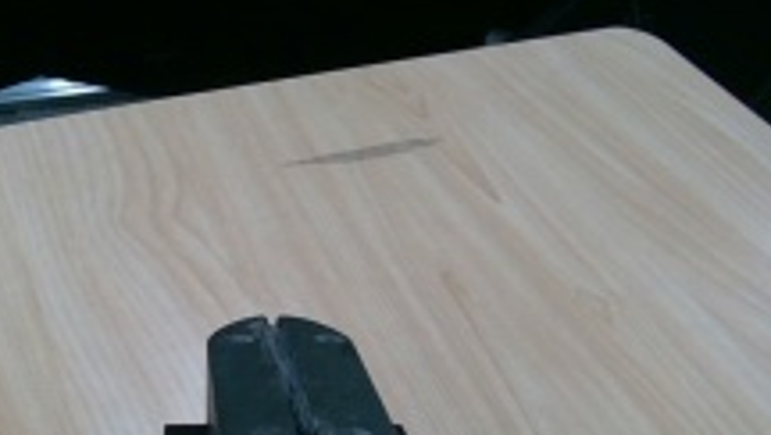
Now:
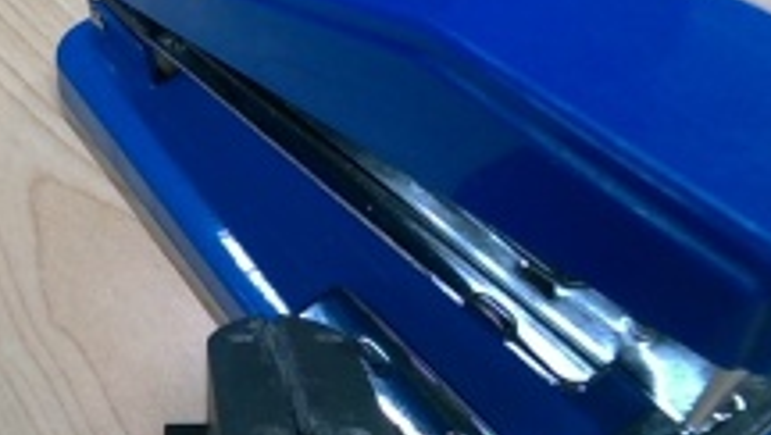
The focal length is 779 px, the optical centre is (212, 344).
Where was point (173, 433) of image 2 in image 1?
on the gripper
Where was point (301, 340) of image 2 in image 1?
on the gripper
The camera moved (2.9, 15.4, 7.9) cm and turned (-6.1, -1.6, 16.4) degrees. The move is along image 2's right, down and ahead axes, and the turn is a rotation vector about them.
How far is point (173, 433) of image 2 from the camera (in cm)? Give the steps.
Match in image 1: it moves with the camera, so can't triangulate
Depth: about 9.0 cm
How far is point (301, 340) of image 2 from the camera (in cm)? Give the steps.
Match in image 1: it moves with the camera, so can't triangulate
Depth: about 8.7 cm
